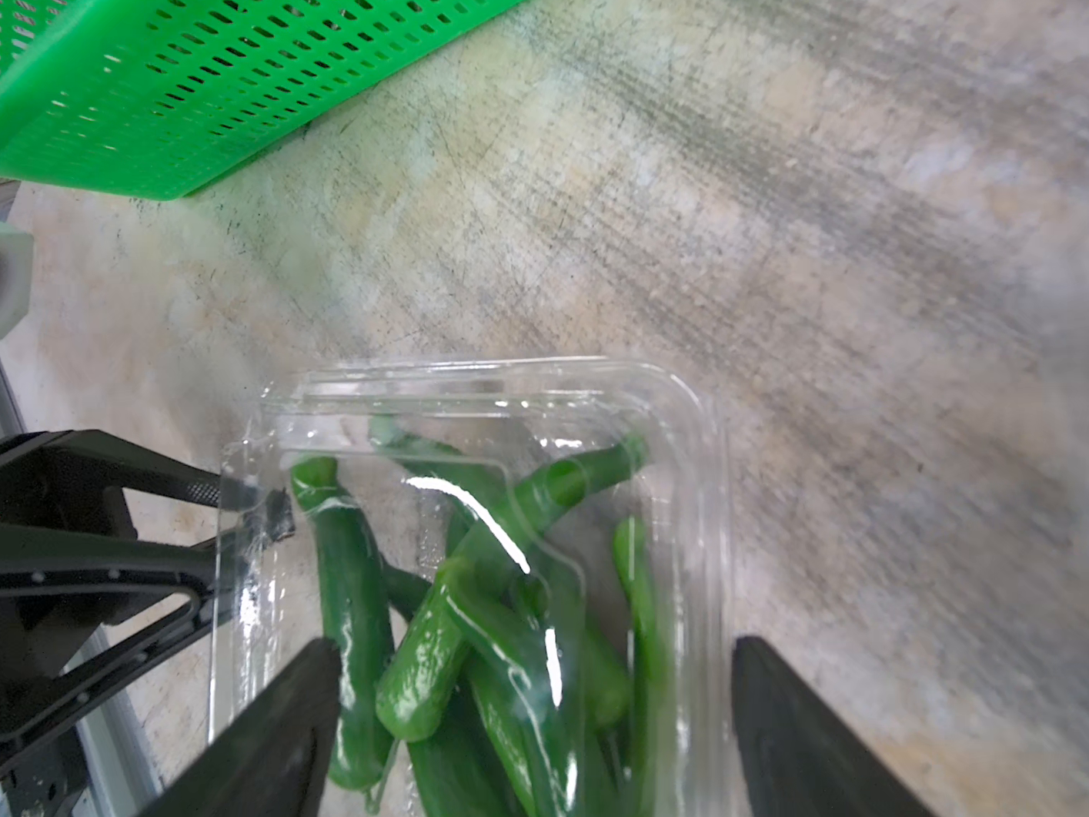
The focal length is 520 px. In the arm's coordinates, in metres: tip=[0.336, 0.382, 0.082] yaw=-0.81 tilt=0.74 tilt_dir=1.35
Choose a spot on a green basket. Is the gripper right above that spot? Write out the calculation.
Green basket: at (111, 65)
Spot straight below the gripper: (639, 592)
Gap right in the image ~ -0.144 m
Gap up in the image ~ 0.151 m
Image right, in the arm's axes = (cos(yaw), sin(yaw)) = (cos(-0.81), sin(-0.81)) = (0.689, -0.724)
Image up, in the arm's axes = (-sin(yaw), cos(yaw)) = (0.724, 0.689)
Move = gap right * image right + gap up * image up = -0.144 * (0.689, -0.724) + 0.151 * (0.724, 0.689) = (0.010, 0.208) m
Goal = tip + move = (0.336, 0.382) + (0.010, 0.208) = (0.346, 0.590) m
Length of the move = sqrt(0.010**2 + 0.208**2) = 0.208 m
Lined up (within 0.02 m)? 0.208 >= 0.02, so no
